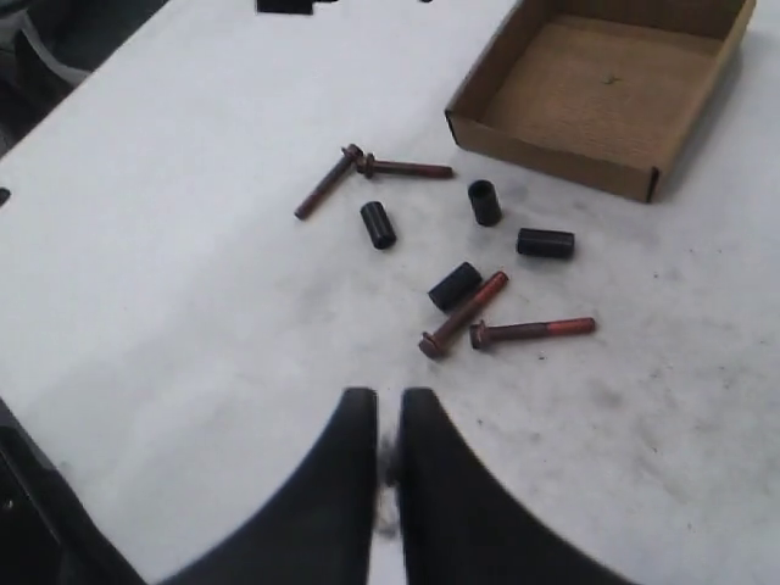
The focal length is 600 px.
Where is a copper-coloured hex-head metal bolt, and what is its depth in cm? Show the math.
Position in the image: (434, 344)
Edges: (425, 354), (497, 271)
Apparent size = sqrt((497 - 425)^2 + (354 - 271)^2) = 110 px
Actual size ≈ 7.3 cm
Depth = focal length * actual size / apparent size = 600 * 7.3 / 110 = 39.8 cm
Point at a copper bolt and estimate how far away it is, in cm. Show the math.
Position in the image: (483, 335)
Edges: (471, 336), (591, 319)
Apparent size = sqrt((591 - 471)^2 + (336 - 319)^2) = 121 px
Actual size ≈ 7.2 cm
Depth = focal length * actual size / apparent size = 600 * 7.2 / 121 = 35.7 cm
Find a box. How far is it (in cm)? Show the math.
Position in the image: (586, 92)
Edges: (492, 39), (704, 103)
Apparent size = sqrt((704 - 492)^2 + (103 - 39)^2) = 221 px
Actual size ≈ 15.5 cm
Depth = focal length * actual size / apparent size = 600 * 15.5 / 221 = 42.1 cm
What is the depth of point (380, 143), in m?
0.485
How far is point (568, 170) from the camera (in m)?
0.400
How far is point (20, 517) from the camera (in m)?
0.408
